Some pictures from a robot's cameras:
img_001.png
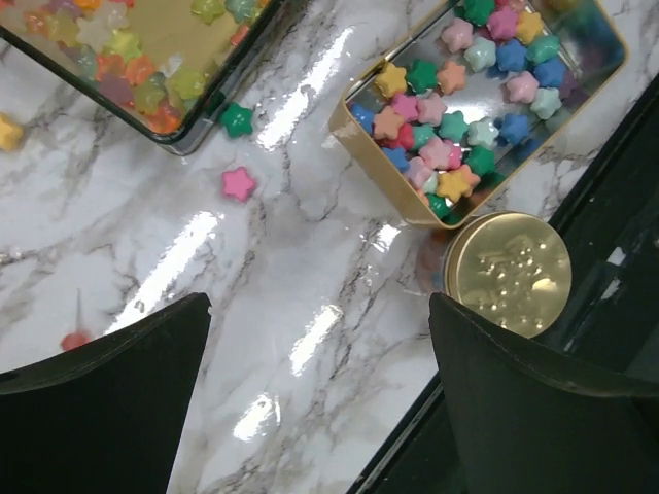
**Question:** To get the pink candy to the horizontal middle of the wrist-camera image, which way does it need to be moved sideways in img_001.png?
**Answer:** left

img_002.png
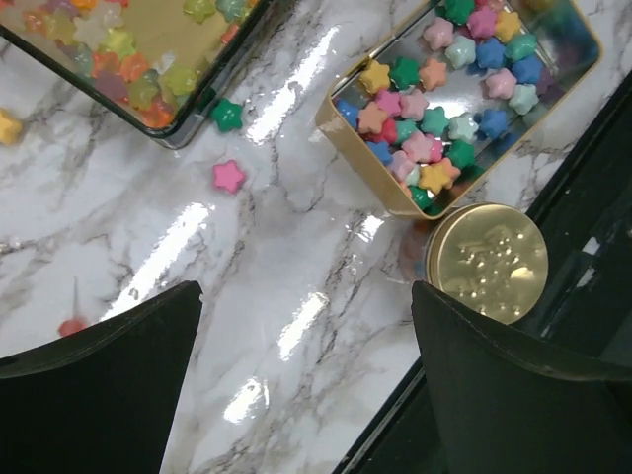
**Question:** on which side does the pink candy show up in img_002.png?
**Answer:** right

